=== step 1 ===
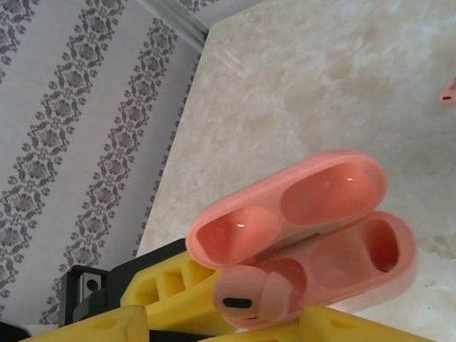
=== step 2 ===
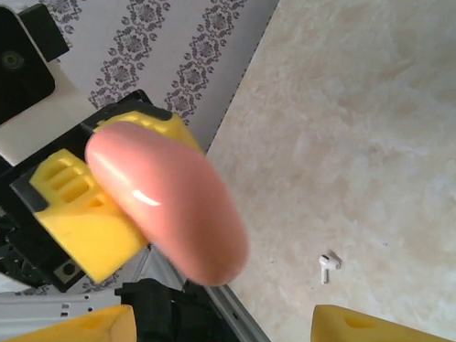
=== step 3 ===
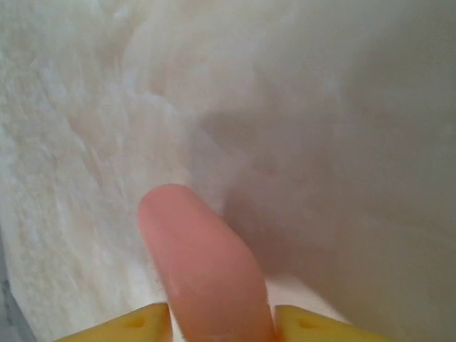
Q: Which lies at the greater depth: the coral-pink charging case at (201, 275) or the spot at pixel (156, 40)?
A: The spot at pixel (156, 40)
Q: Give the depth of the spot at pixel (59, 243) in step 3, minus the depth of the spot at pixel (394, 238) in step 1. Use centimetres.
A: 17.8 cm
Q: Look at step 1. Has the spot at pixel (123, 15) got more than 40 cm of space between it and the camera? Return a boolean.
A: True
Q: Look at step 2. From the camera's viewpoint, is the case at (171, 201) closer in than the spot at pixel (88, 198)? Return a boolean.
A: True
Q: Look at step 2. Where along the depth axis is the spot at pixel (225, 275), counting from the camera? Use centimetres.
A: 10.3 cm
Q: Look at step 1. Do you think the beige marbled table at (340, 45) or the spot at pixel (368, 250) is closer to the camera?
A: The spot at pixel (368, 250)
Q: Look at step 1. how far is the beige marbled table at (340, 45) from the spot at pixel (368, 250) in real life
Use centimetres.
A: 47.2 cm
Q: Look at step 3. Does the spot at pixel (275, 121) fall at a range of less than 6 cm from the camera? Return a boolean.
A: False
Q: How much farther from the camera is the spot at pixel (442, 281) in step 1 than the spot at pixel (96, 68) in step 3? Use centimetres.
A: 14.5 cm
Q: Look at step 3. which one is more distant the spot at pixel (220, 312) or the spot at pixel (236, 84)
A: The spot at pixel (236, 84)
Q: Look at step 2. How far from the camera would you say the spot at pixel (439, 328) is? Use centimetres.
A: 29.5 cm
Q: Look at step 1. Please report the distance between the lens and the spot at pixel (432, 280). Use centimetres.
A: 32.6 cm
